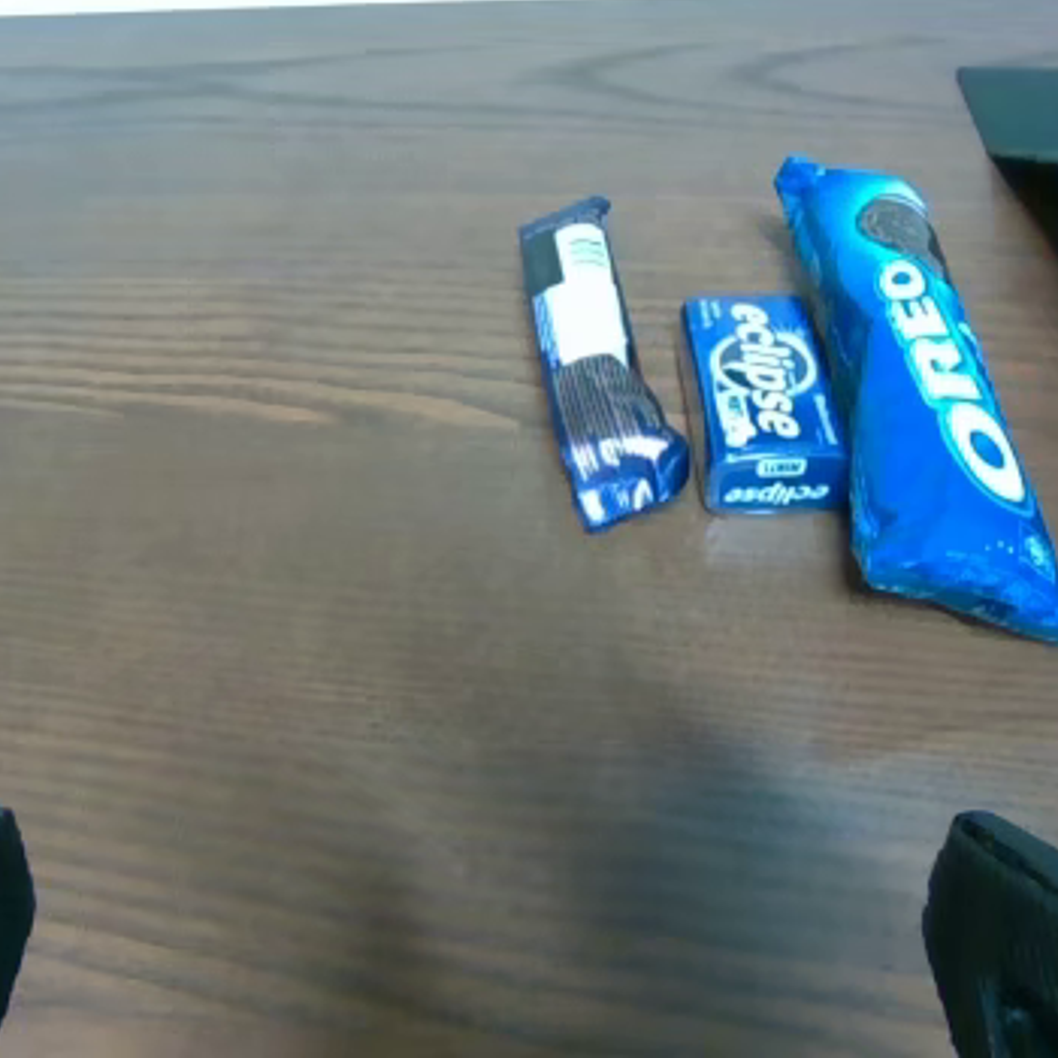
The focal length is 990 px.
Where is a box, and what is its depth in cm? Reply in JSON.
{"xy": [769, 442], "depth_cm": 27.1}
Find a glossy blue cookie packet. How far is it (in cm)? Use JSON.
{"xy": [950, 527], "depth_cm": 23.3}
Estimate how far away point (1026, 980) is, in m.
0.079
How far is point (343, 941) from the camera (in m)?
0.213
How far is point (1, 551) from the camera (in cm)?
29.7
